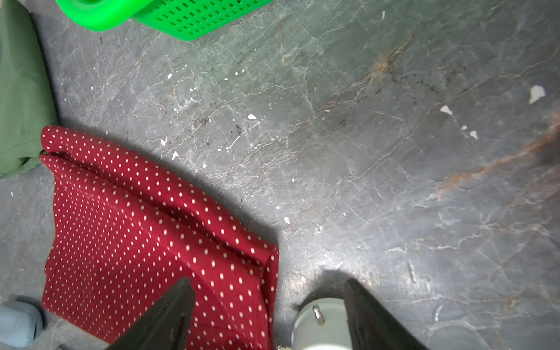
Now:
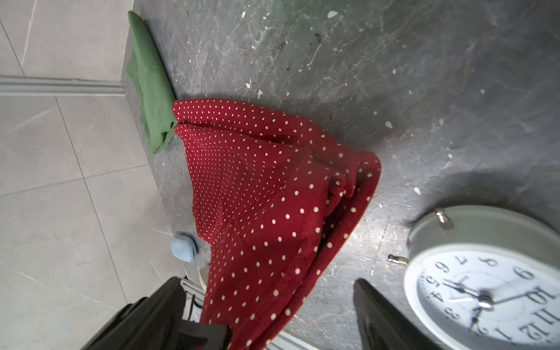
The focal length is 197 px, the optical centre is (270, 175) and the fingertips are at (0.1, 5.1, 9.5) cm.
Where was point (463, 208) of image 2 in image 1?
[331, 301]
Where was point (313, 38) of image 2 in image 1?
[234, 128]
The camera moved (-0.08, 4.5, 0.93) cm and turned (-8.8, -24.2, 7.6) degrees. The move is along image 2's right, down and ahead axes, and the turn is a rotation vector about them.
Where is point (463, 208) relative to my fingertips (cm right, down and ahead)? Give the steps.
In image 1: (331, 301)
Lens distortion: small, but non-square pixels can throw off triangulation
Depth by eye ≈ 13.8 cm
Right of the camera ≈ 13.7 cm
Down from the camera ≈ 2.2 cm
From the fingertips = (right, down, depth) - fingertips = (13.7, 2.2, 13.8) - (0.1, 5.1, 9.5) = (13.6, -2.9, 4.3) cm
Between the fingers? no
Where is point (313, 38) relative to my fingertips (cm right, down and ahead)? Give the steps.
In image 1: (234, 128)
Lens distortion: small, but non-square pixels can throw off triangulation
Depth by eye ≈ 19.1 cm
Right of the camera ≈ 4.2 cm
Down from the camera ≈ -12.4 cm
From the fingertips = (right, down, depth) - fingertips = (4.2, -12.4, 19.1) - (0.1, 5.1, 9.5) = (4.1, -17.5, 9.6) cm
Between the fingers? no
